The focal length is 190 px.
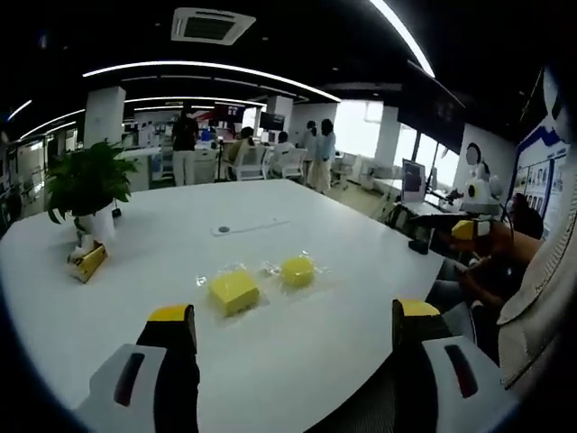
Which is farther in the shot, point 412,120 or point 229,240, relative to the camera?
point 412,120

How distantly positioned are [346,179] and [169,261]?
5.122 m

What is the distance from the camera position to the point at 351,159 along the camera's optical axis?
489.0 cm

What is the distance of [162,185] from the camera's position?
8.849ft

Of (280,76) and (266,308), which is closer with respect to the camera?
(266,308)

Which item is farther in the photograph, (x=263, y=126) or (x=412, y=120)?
(x=263, y=126)

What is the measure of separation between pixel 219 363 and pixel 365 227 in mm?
768

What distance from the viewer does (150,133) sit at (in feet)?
12.415

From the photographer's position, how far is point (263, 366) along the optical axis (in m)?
0.243

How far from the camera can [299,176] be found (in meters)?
3.539

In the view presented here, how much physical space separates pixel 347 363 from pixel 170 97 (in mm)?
6941

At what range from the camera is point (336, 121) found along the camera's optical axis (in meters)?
5.602

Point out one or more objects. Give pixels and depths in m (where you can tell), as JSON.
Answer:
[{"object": "white worktop", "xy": [297, 225], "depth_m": 0.744}, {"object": "potted plant", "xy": [87, 185]}, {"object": "square block", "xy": [233, 291], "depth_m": 0.346}, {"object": "rounder block", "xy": [297, 271], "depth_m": 0.442}]

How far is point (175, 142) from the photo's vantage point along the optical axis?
2.264m

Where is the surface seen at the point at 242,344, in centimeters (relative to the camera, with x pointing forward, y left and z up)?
(27.8, 8.8, -22.7)

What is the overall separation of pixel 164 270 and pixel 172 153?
2.797 meters

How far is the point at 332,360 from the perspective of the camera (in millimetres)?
266

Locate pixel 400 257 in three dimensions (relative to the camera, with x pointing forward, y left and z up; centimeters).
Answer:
(61.7, -40.3, -15.1)
